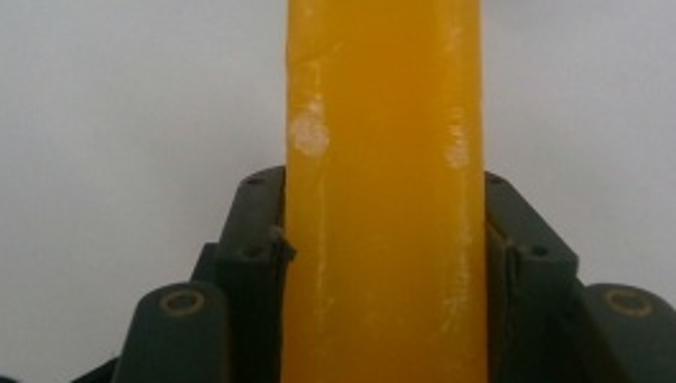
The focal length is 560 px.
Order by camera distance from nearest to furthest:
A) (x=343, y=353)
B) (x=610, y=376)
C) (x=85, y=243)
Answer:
(x=610, y=376)
(x=343, y=353)
(x=85, y=243)

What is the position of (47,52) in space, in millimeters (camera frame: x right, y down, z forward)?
(-115, -55, 214)

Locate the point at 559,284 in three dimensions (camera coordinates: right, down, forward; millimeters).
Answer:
(30, 13, 76)

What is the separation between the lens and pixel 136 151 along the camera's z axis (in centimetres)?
20.7

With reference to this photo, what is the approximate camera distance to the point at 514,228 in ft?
0.274

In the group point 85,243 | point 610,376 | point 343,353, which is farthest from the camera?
point 85,243

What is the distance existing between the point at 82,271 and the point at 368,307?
0.150 m

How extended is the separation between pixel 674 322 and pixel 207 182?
16.6 centimetres

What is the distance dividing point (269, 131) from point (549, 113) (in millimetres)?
109

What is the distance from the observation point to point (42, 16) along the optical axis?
0.216 meters

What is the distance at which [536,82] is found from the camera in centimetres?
22.0

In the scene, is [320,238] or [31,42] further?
[31,42]

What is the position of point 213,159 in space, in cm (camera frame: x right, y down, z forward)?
(-4.7, -1.2, 20.8)

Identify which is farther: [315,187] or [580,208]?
[580,208]

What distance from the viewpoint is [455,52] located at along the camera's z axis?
0.285 feet

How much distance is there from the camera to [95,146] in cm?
20.7

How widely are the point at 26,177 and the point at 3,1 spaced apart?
75 mm

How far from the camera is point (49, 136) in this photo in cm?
20.7

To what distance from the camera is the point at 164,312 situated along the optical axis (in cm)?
6.9

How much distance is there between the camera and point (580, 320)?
0.071 meters

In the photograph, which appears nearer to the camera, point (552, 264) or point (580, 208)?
point (552, 264)

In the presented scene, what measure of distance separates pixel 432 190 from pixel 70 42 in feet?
0.613

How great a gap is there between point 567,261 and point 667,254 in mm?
161
